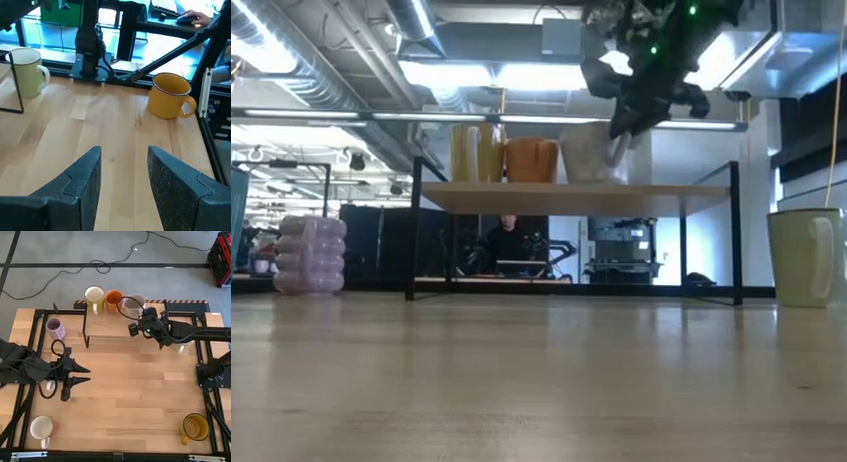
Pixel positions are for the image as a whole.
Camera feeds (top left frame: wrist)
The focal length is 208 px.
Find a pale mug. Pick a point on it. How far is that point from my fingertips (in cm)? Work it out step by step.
Where the fingertips would meet: pixel (123, 154), depth: about 11.0 cm
Pale mug: pixel (29, 70), depth: about 56.2 cm
Forward = object depth - fingertip depth = 56.2 - 11.0 = 45.2 cm
Right of the fingertips: about -21.4 cm
Down from the fingertips: about -14.6 cm
Distance = sqrt(forward^2 + right^2 + down^2) = sqrt(45.2^2 + (-21.4)^2 + (-14.6)^2) = 52.1 cm
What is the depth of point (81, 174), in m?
0.072
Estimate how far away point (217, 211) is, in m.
0.051
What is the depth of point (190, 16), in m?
1.051
